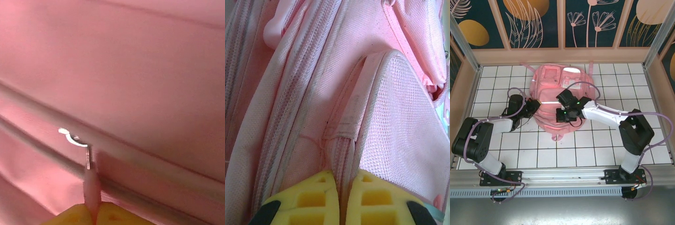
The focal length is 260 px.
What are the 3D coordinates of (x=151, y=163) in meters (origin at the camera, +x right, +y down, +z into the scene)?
(0.014, 0.019, 0.096)

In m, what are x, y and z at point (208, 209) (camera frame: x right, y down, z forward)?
(0.034, 0.035, 0.094)

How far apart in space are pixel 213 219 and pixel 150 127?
0.039m

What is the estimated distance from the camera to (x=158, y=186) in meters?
0.100

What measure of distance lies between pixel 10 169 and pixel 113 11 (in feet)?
0.307

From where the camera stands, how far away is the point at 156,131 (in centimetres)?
9.6

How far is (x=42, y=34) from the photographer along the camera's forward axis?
0.107m

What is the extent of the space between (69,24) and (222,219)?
0.304ft

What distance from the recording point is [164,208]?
0.323ft

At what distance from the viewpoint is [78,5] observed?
10.6 centimetres

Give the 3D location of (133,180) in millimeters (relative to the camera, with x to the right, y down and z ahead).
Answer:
(8, 27, 103)

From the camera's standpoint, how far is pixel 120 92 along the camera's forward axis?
9.6 cm

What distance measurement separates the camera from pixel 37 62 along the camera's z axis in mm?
107

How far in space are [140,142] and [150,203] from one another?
0.024 m

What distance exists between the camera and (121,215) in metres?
0.080

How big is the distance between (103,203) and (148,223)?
0.060 ft

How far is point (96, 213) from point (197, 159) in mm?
41

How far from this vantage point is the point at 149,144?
0.316ft
